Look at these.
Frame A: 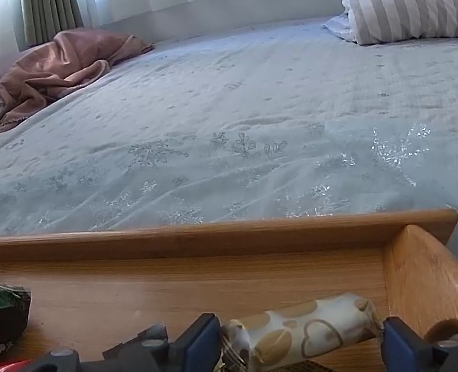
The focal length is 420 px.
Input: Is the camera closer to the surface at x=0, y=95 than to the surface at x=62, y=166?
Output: No.
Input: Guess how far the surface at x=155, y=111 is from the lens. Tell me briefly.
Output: Roughly 62.2 cm from the viewpoint.
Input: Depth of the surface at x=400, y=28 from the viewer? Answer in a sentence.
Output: That's 78.0 cm.
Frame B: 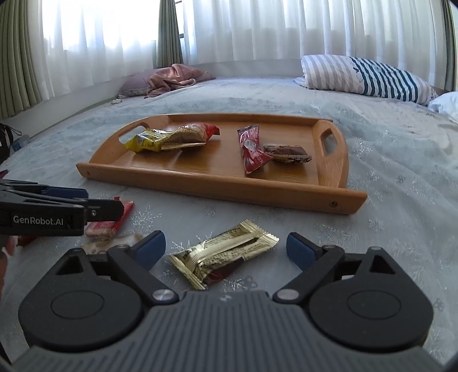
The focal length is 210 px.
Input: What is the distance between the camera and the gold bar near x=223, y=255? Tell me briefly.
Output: Roughly 14.1 cm from the viewpoint.
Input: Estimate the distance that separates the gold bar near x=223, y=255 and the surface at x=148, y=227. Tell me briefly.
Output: Just about 8.3 cm.
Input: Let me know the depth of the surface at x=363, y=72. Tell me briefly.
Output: Depth: 85.6 cm.
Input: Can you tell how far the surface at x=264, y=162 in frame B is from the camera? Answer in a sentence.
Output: The camera is 22.3 cm from the surface at x=264, y=162 in frame B.
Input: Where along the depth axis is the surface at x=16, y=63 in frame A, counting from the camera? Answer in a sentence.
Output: I'd say 104.0 cm.
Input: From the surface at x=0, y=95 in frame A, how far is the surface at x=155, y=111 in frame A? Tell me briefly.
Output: Roughly 57.3 cm in a straight line.
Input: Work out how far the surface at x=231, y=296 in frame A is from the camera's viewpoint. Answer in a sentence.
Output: I'd estimate 20.8 cm.
